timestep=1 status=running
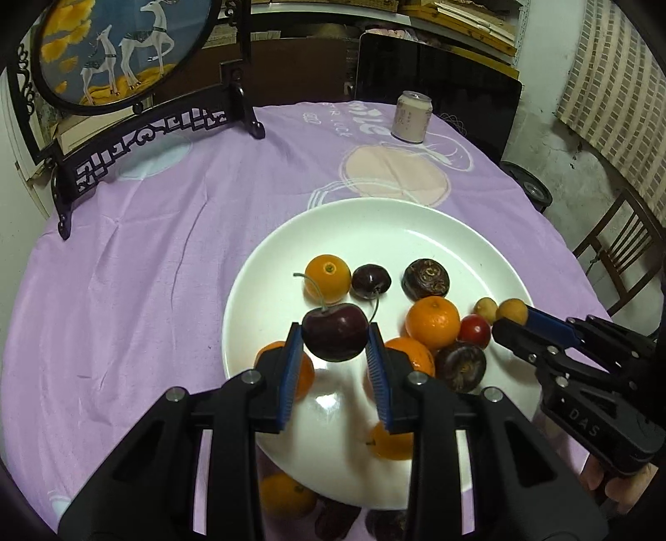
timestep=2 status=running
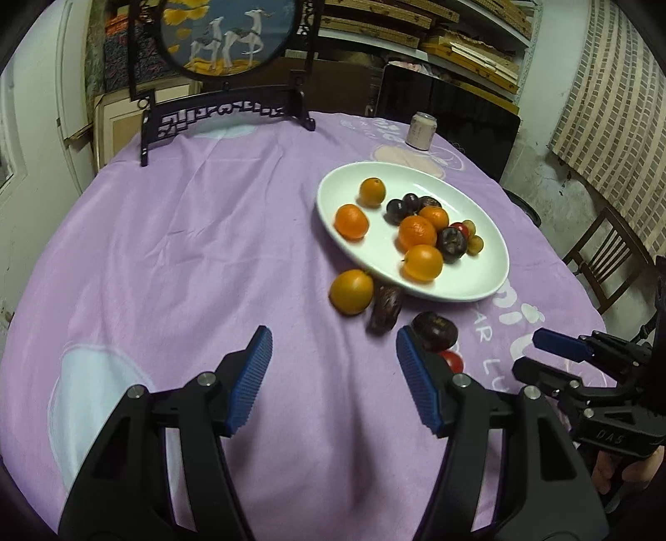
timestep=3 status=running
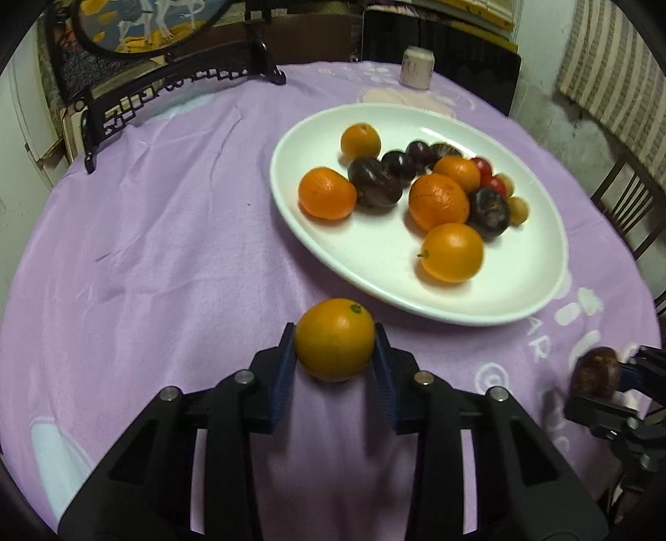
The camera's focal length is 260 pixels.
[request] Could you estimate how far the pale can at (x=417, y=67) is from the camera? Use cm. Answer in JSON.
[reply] {"value_cm": 37.1}
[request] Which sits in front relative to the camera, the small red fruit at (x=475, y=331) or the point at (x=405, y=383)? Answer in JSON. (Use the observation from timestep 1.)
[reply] {"value": "point at (x=405, y=383)"}
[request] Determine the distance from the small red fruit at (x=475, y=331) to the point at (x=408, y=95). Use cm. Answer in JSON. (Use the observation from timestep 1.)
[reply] {"value_cm": 40.0}
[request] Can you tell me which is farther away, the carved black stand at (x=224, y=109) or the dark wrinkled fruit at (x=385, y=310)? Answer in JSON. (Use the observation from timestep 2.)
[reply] {"value": "carved black stand"}
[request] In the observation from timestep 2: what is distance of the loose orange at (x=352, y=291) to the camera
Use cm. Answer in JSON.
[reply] {"value_cm": 20.7}
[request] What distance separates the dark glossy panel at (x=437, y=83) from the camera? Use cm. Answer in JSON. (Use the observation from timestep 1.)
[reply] {"value_cm": 101.7}
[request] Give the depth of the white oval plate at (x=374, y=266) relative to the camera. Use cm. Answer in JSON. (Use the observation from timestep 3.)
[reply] {"value_cm": 15.5}
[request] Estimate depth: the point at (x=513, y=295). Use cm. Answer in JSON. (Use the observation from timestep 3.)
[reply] {"value_cm": 14.3}
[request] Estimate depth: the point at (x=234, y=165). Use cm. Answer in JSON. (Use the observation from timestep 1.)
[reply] {"value_cm": 32.8}
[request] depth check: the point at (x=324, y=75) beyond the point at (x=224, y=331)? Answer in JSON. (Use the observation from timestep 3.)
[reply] {"value": true}
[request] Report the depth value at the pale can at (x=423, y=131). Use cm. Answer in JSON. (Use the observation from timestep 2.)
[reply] {"value_cm": 53.7}
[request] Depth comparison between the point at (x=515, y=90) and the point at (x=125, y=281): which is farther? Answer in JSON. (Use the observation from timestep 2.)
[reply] {"value": "point at (x=515, y=90)"}
